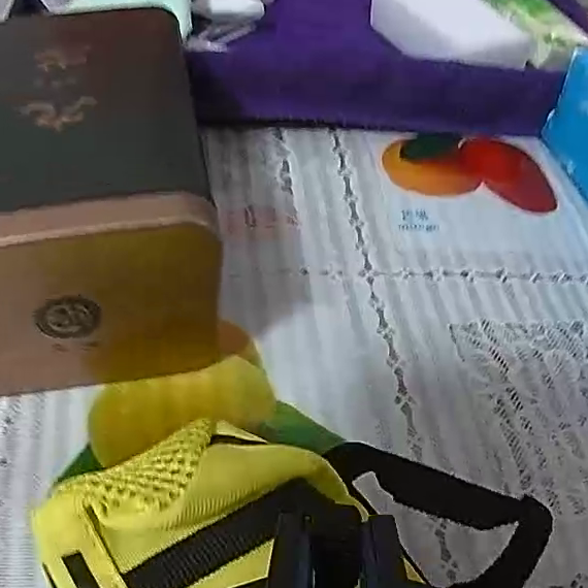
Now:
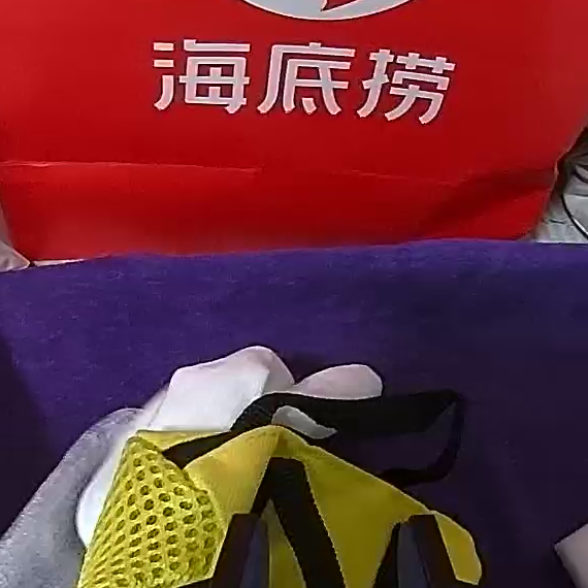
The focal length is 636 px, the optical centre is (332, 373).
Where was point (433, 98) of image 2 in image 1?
out of view
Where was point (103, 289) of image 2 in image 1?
out of view
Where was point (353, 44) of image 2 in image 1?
out of view
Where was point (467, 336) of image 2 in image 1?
out of view
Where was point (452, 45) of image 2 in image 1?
out of view
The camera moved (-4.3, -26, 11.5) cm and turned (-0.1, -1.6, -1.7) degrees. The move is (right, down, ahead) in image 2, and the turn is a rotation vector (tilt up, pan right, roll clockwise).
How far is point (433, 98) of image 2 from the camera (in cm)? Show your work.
Same point in image 1: out of view, so can't triangulate
Depth ~ 19.7 cm
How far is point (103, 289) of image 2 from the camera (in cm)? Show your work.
Same point in image 1: out of view, so can't triangulate
Depth ~ 19.7 cm
